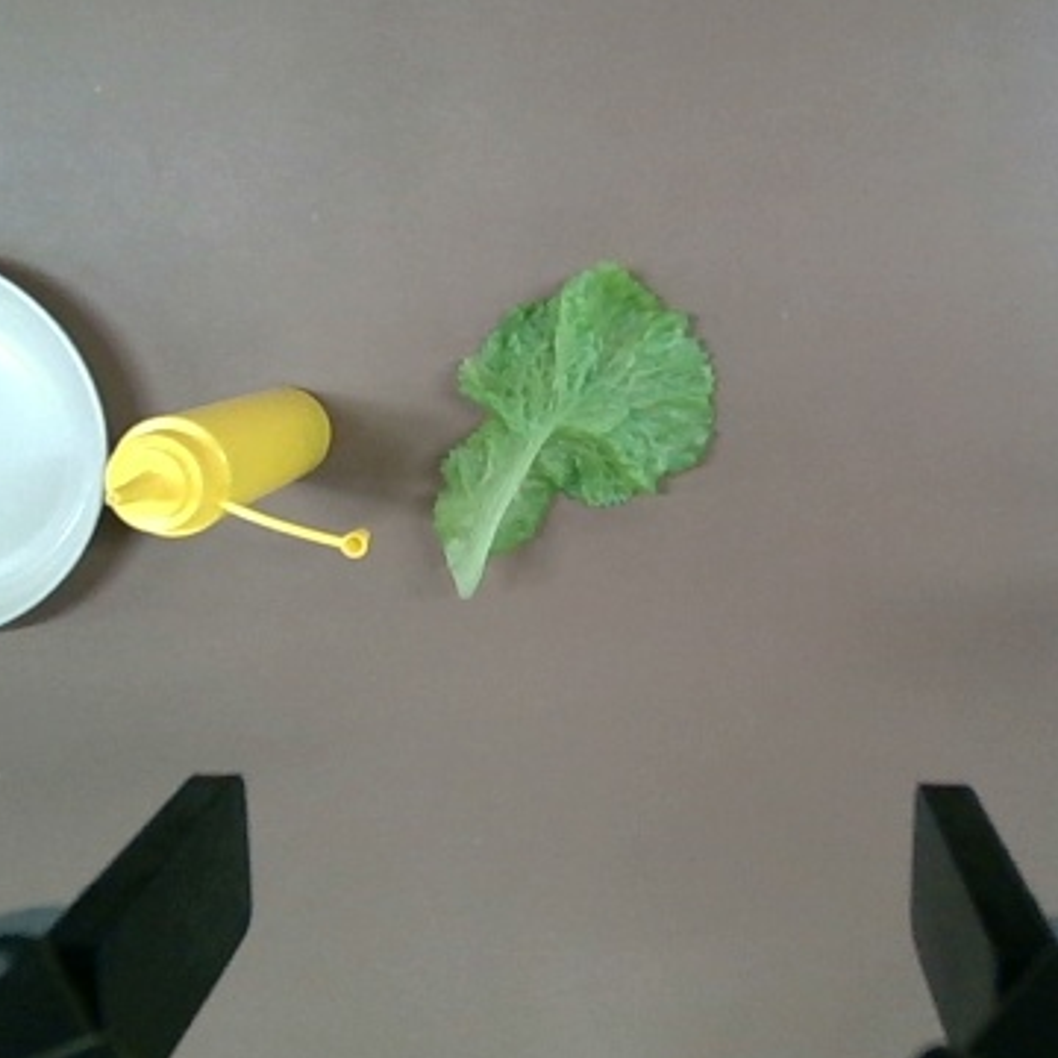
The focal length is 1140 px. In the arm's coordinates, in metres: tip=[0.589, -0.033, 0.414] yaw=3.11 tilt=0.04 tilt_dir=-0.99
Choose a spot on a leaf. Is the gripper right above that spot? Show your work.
Leaf: pixel (595, 383)
Spot straight below the gripper: (655, 448)
Gap right in the picture ~ -0.029 m
Gap up in the picture ~ 0.033 m
Picture right, in the arm's axes = (cos(yaw), sin(yaw)) = (cos(3.11), sin(3.11)) = (-1.000, 0.032)
Picture up, in the arm's axes = (-sin(yaw), cos(yaw)) = (-0.032, -1.000)
Move = gap right * picture right + gap up * picture up = -0.029 * (-1.000, 0.032) + 0.033 * (-0.032, -1.000) = (0.028, -0.034) m
Target = tip + move = (0.589, -0.033) + (0.028, -0.034) = (0.617, -0.067) m
Length of the move = sqrt(0.028**2 + (-0.034)**2) = 0.044 m
Lined up (within 0.02 m)? 0.044 >= 0.02, so no
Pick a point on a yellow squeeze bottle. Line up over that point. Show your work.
Yellow squeeze bottle: pixel (183, 471)
Spot straight below the gripper: (655, 448)
Gap right in the picture ~ -0.176 m
Gap up in the picture ~ 0.010 m (as if seen from straight overhead; perspective puts the point's pixel below the landing spot)
Picture right, in the arm's axes = (cos(yaw), sin(yaw)) = (cos(3.11), sin(3.11)) = (-1.000, 0.032)
Picture up, in the arm's axes = (-sin(yaw), cos(yaw)) = (-0.032, -1.000)
Move = gap right * picture right + gap up * picture up = -0.176 * (-1.000, 0.032) + 0.010 * (-0.032, -1.000) = (0.176, -0.016) m
Target = tip + move = (0.589, -0.033) + (0.176, -0.016) = (0.765, -0.049) m
Length of the move = sqrt(0.176**2 + (-0.016)**2) = 0.177 m
Already lined up (within 0.02 m)? 0.177 >= 0.02, so no
